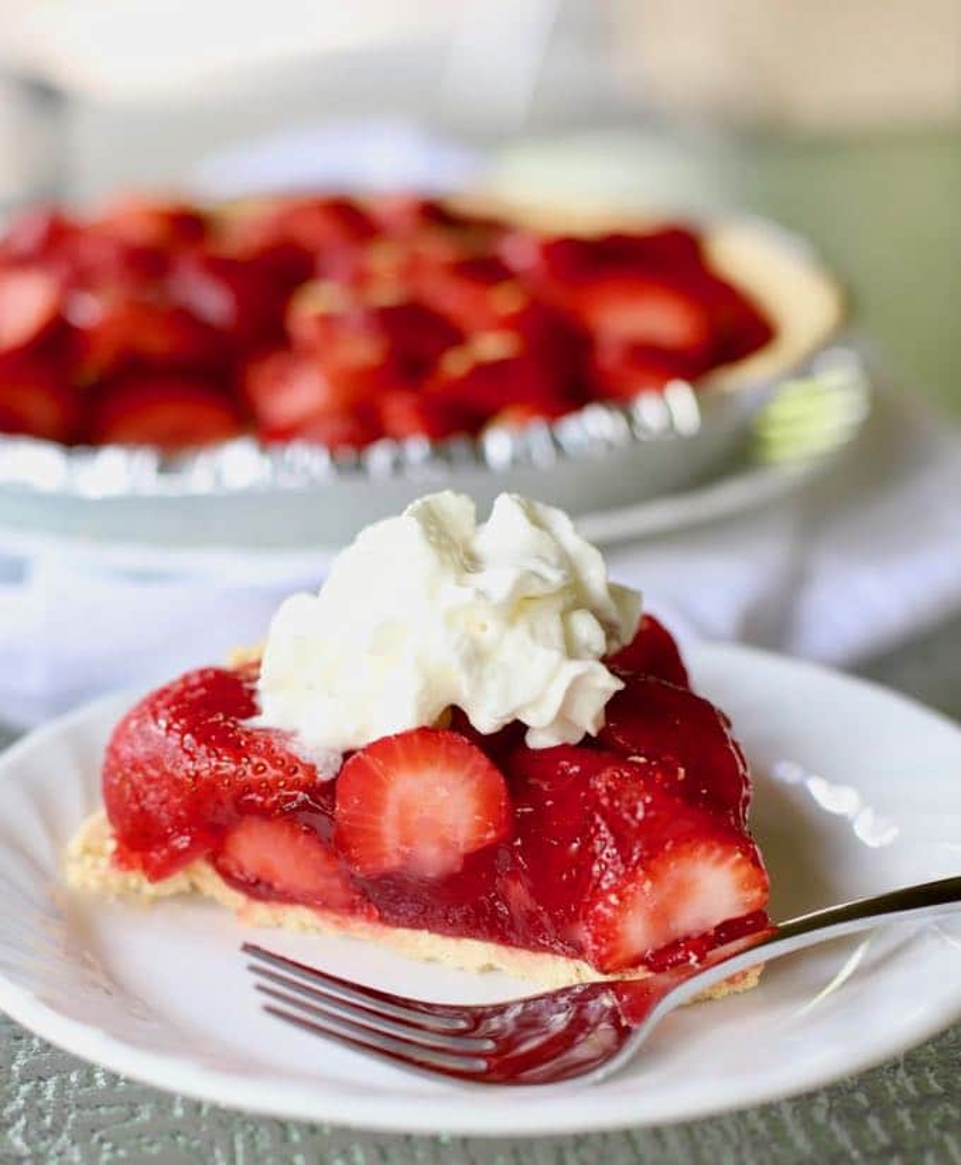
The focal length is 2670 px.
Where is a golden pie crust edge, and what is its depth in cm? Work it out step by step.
Pixel: (303, 918)
Endpoints: (71, 861), (749, 986)
Size in pixels = √((749 - 71)² + (986 - 861)²) = 689 px
True size ≈ 11.2 cm
Depth = focal length · true size / size in pixels = 2670 · 11.2 / 689 = 43.4 cm
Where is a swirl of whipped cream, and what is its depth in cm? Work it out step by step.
Pixel: (451, 631)
Endpoints: (262, 668), (638, 594)
Size in pixels = √((638 - 262)² + (668 - 594)²) = 383 px
True size ≈ 6.0 cm
Depth = focal length · true size / size in pixels = 2670 · 6.0 / 383 = 41.8 cm
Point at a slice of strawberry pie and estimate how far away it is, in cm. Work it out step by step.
Pixel: (447, 765)
Endpoints: (108, 748), (746, 782)
Size in pixels = √((746 - 108)² + (782 - 748)²) = 639 px
True size ≈ 10.0 cm
Depth = focal length · true size / size in pixels = 2670 · 10.0 / 639 = 41.8 cm
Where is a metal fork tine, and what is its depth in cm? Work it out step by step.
Pixel: (365, 1015)
Endpoints: (255, 973), (492, 1049)
Size in pixels = √((492 - 255)² + (1049 - 973)²) = 249 px
True size ≈ 3.6 cm
Depth = focal length · true size / size in pixels = 2670 · 3.6 / 249 = 38.6 cm
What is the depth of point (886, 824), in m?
0.438
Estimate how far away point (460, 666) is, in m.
0.409
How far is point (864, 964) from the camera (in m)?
0.397
